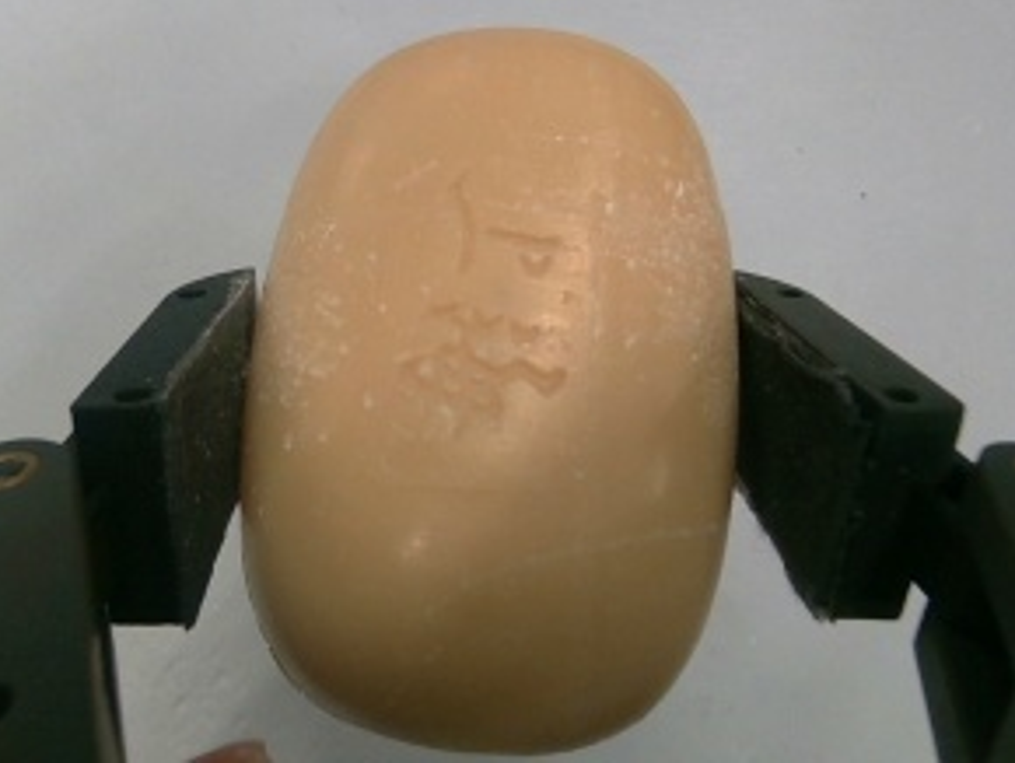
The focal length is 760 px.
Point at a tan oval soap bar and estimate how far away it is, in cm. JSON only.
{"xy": [491, 400], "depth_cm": 7.4}
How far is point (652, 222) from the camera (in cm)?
8.3
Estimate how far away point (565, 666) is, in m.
0.074
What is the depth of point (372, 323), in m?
0.079
